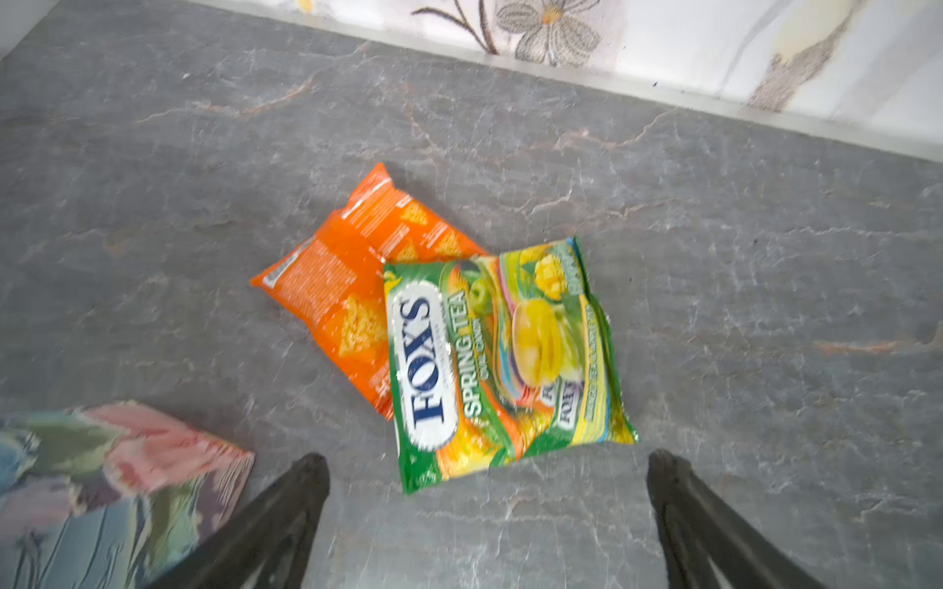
Taking horizontal pixel position as a number rising toward the right, does the green packet near (506, 379) score higher than the orange foil packet near (325, 281)? Format: JSON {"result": "yes"}
Which image direction, right or left, takes a centred tool toward the orange foil packet near (325, 281)? Format: JSON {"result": "left"}
